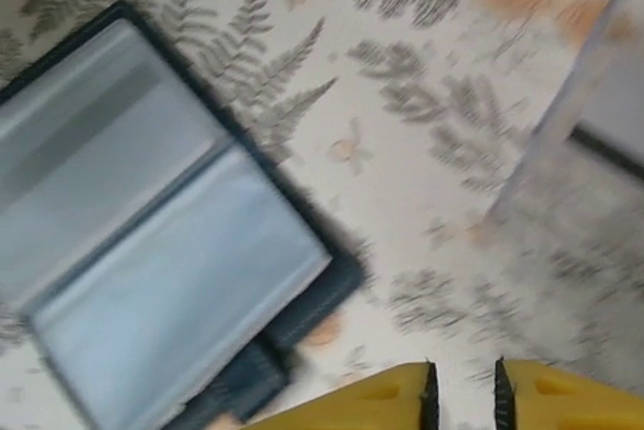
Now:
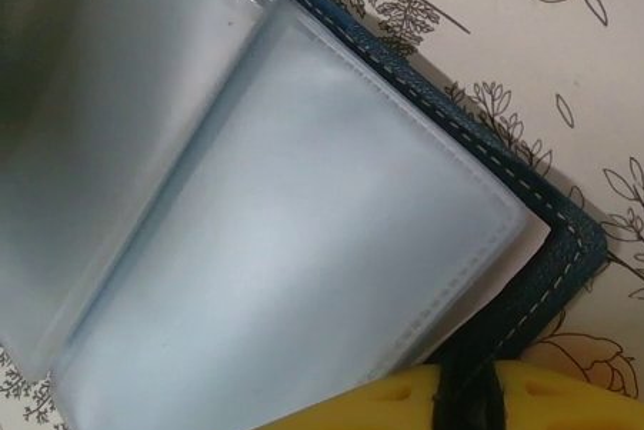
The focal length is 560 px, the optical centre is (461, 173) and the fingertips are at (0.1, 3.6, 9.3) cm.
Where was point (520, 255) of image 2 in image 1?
[316, 271]
